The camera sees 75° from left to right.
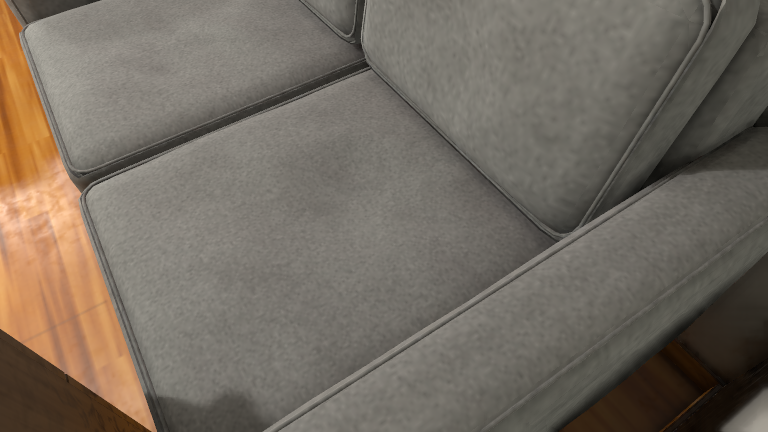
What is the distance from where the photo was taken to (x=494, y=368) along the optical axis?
44.8 cm

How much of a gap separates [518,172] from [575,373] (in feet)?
0.958

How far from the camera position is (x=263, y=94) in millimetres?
971

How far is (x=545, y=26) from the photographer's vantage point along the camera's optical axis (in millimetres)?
578

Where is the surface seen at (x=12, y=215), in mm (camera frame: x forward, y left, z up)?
(1342, 990, 1)

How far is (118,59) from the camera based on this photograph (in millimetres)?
1011

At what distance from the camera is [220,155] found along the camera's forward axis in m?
0.848

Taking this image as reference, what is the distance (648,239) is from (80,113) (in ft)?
3.111

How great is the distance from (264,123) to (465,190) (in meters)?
0.376

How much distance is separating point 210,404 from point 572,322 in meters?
0.424

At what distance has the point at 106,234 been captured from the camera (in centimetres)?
77.0

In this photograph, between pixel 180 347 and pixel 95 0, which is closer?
pixel 180 347

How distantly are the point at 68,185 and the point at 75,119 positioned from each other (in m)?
0.583

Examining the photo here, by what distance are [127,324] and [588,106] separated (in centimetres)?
65.4

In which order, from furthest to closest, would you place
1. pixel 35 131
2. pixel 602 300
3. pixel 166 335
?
pixel 35 131, pixel 166 335, pixel 602 300

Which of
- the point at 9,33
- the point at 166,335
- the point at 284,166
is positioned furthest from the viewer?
the point at 9,33

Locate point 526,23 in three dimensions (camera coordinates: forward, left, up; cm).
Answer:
(59.5, -16.8, 22.7)

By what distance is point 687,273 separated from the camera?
51.6 cm

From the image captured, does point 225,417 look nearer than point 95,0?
Yes

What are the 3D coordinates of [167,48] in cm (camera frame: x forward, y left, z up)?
(104.9, 45.1, 34.9)

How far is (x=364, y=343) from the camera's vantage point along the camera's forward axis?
64.3cm

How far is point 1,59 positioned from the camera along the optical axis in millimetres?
1773

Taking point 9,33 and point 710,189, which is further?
point 9,33
